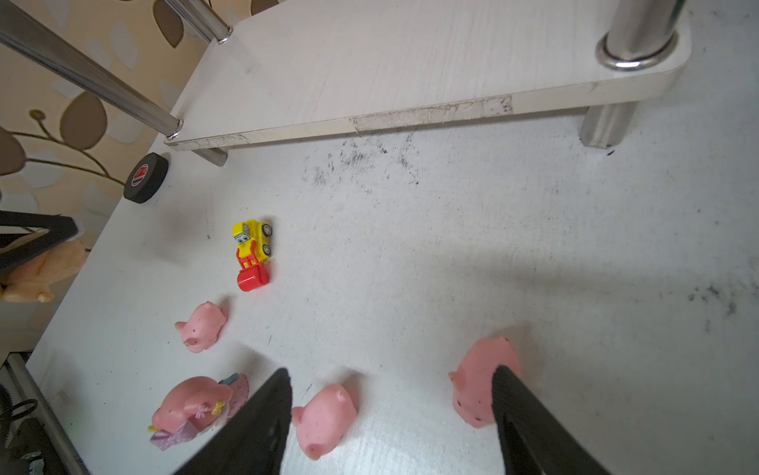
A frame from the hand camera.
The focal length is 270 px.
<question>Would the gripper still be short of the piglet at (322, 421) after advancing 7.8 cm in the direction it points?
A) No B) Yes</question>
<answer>A)</answer>
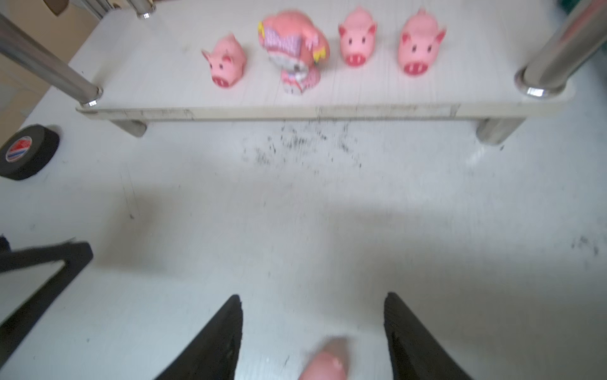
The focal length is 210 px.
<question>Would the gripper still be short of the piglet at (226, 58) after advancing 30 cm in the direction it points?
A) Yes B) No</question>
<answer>B)</answer>
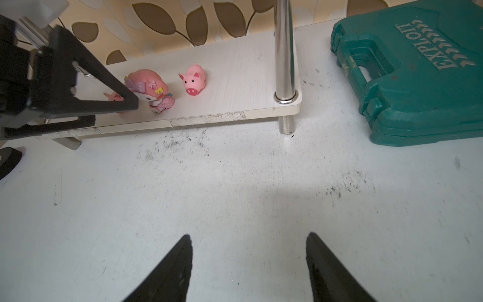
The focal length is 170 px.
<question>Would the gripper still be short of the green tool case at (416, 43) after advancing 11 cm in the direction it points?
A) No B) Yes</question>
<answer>B)</answer>
